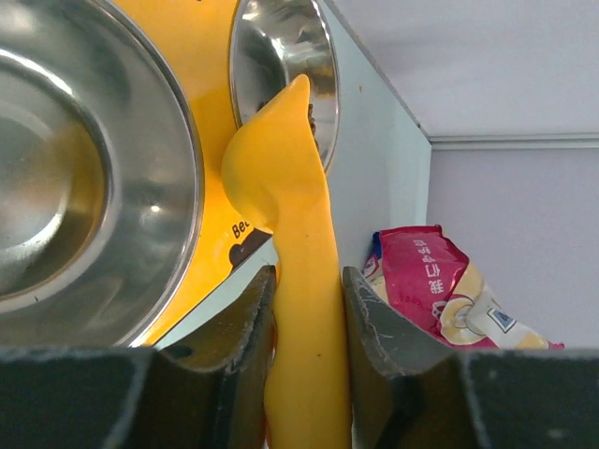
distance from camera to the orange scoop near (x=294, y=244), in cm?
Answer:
13.5
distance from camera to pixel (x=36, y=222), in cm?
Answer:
16.9
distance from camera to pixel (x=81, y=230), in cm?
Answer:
18.1
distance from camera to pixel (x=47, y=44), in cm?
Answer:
14.9
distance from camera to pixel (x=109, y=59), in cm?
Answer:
16.0
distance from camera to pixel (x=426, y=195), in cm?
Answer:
87.4
